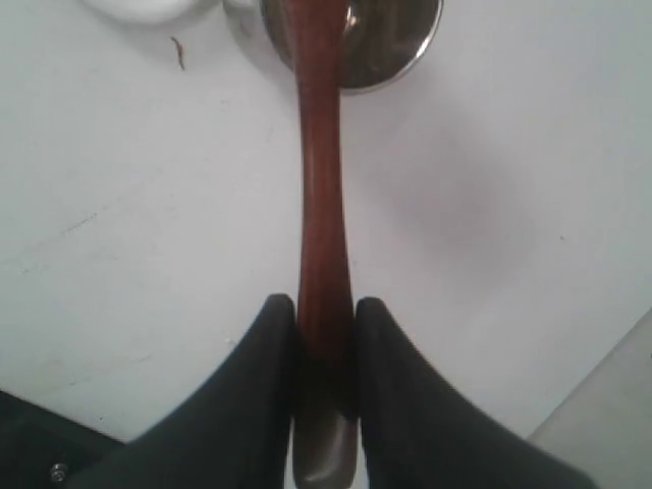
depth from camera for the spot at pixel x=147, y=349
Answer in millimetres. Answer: 277
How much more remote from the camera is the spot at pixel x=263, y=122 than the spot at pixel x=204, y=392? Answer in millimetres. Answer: 180
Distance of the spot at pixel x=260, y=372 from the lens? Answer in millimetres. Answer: 91
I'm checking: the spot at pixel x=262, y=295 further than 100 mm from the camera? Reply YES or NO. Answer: YES
